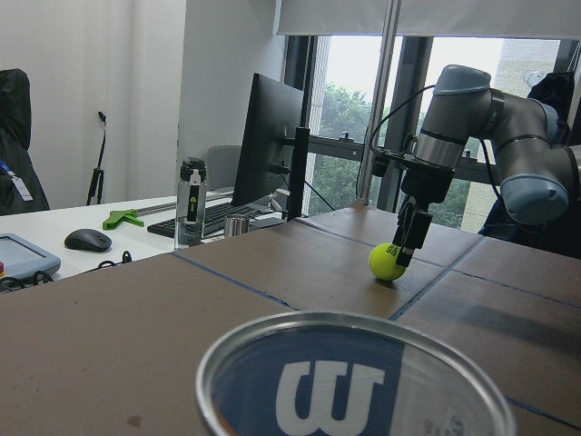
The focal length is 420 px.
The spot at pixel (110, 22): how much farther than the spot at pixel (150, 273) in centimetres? Approx. 167.0 centimeters.
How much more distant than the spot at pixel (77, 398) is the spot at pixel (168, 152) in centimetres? Approx. 202.3 centimeters.
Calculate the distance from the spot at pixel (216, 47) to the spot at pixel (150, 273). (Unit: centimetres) Approx. 208.0 centimeters.
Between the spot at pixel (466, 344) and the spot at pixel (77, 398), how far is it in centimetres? Approx. 47.0 centimeters.
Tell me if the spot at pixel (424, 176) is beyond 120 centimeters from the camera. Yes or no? No.
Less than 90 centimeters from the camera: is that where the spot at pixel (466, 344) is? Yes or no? Yes.
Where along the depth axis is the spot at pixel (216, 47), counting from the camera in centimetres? Approx. 243.3 centimeters.
